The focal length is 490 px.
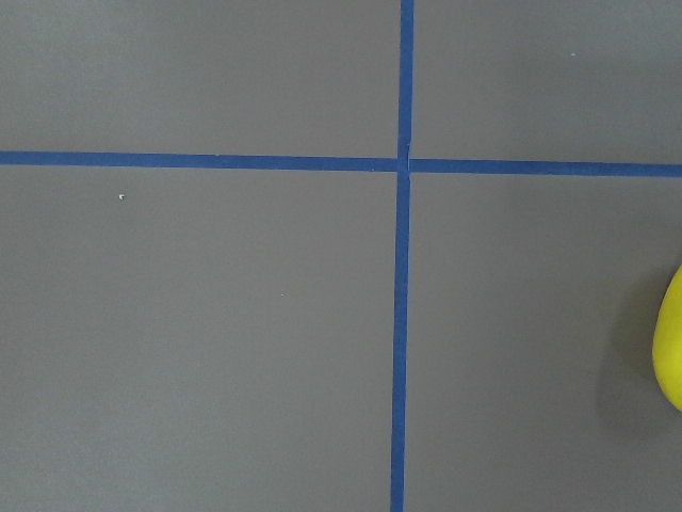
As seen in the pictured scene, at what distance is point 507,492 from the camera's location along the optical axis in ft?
1.232

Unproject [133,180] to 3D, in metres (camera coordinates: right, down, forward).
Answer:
(-0.154, -0.057, 0.367)

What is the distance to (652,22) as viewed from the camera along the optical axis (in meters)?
0.362

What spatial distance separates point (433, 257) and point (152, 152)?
0.729 ft

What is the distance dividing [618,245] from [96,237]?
39.0 cm

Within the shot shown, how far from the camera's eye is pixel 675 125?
36.5 cm

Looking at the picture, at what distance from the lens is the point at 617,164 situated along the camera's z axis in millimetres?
367

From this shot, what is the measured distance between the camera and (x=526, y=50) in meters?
0.363

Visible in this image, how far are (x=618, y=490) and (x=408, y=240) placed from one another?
9.81 inches

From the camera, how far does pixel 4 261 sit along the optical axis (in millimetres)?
369

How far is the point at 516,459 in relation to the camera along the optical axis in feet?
1.229

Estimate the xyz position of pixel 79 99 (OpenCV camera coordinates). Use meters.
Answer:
(-0.193, -0.117, 0.365)

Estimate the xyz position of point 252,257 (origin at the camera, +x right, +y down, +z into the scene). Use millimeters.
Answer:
(-66, 0, 369)

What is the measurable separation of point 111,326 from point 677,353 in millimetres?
402

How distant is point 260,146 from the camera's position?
1.201ft

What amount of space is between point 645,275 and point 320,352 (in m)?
0.250

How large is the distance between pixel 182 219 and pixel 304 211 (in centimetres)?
9.1

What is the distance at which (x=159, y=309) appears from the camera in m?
0.371
